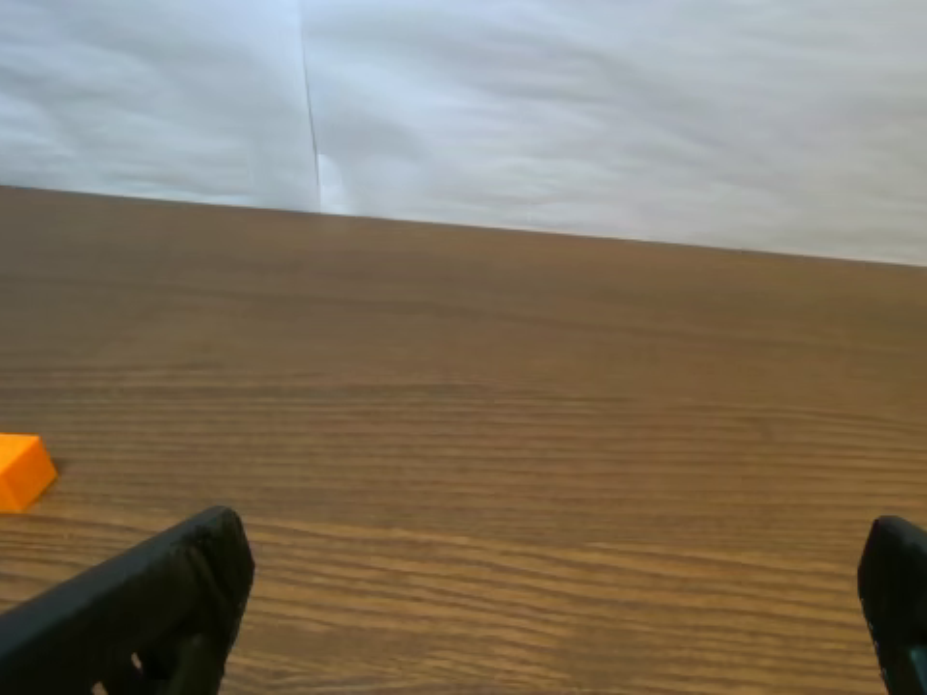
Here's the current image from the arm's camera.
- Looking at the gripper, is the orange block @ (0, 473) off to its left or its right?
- Left
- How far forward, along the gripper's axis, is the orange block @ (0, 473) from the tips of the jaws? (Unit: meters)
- 0.15 meters
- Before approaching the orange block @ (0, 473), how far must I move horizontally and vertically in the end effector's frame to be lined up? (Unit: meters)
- Left 0.25 meters, then down 0.11 meters
